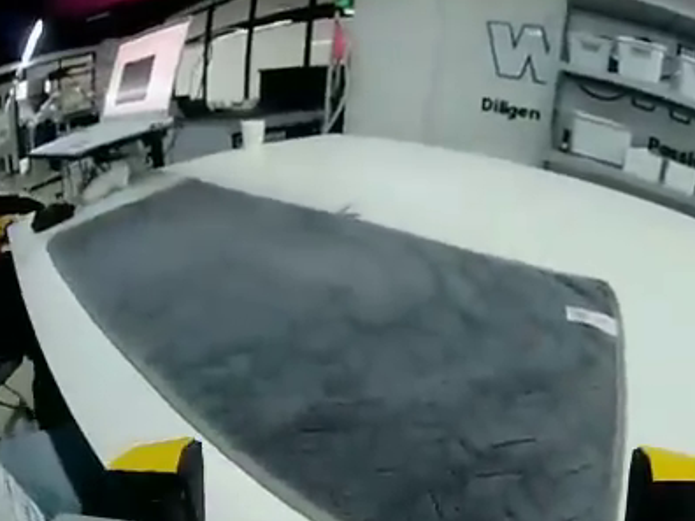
- Would the small white label at [590, 320] be farther from the viewpoint than the white cup at [251, 134]?
= no
- What's the depth to point [220, 421], in m?
= 0.20
- depth of point [241, 16]
I need it in m.
= 4.03
- Checking: how far is point [576, 269] from my camera right now, in m?
= 0.39
